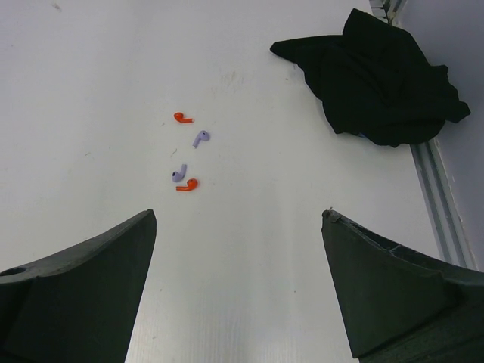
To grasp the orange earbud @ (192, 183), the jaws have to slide left.
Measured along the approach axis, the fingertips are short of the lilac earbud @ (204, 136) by 26 centimetres.
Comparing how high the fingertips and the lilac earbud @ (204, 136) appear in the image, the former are lower.
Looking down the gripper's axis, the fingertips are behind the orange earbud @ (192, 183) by 18 centimetres.
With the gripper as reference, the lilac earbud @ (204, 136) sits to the left.
